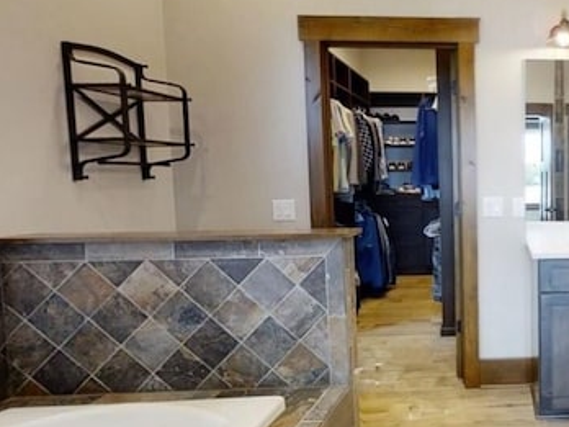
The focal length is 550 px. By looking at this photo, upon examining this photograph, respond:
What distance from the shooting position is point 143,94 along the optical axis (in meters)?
2.60

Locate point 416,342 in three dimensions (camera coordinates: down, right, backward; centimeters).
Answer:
(100, 102, -408)

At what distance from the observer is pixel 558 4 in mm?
2992

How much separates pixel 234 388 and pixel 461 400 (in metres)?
1.55

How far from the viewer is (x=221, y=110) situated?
3.21 metres

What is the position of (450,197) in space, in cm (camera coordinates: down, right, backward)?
(-12, 120, -381)

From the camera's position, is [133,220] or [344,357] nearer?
[344,357]

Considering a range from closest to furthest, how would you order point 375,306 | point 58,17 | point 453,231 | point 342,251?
point 342,251 < point 58,17 < point 453,231 < point 375,306

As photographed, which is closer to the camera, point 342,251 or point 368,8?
point 342,251

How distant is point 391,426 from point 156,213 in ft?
5.58

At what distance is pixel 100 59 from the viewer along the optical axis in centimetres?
264

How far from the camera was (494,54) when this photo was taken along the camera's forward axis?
305 cm

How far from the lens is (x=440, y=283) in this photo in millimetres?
4533

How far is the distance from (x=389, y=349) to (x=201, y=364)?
2198mm

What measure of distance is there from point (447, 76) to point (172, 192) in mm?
2022

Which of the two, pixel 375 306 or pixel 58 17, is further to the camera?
pixel 375 306

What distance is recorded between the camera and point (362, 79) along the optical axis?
6271 millimetres

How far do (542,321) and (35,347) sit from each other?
229 cm

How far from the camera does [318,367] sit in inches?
81.6

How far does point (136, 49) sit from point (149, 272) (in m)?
1.36

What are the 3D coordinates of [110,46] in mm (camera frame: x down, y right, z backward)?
(-785, -804, -2741)

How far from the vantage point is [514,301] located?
313cm

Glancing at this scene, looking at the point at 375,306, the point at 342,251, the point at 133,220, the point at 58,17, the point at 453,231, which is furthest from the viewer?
the point at 375,306
